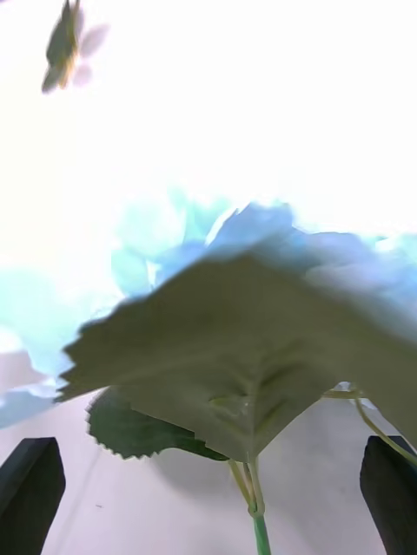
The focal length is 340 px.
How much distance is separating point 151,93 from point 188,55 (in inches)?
1.51

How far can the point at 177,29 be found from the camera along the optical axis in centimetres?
27.0

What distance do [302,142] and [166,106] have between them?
121mm

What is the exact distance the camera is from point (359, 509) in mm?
128

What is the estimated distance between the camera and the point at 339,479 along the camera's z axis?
134mm

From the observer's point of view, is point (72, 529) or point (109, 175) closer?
point (72, 529)

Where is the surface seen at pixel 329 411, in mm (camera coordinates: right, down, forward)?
(53, 56, 142)

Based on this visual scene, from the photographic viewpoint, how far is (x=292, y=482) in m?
0.14

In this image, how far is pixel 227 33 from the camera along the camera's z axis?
237 mm

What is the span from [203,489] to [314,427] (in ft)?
0.20

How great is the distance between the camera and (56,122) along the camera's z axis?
336mm

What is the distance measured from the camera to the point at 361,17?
0.601 ft

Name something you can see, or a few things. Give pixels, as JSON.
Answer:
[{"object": "blue flower", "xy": [252, 229]}]

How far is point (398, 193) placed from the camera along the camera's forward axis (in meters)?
0.15

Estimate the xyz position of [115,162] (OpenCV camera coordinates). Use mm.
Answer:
(-69, -91, 266)

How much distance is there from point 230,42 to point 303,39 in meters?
0.06

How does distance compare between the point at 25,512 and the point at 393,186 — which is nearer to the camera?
the point at 25,512

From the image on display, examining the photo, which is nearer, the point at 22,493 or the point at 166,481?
the point at 22,493
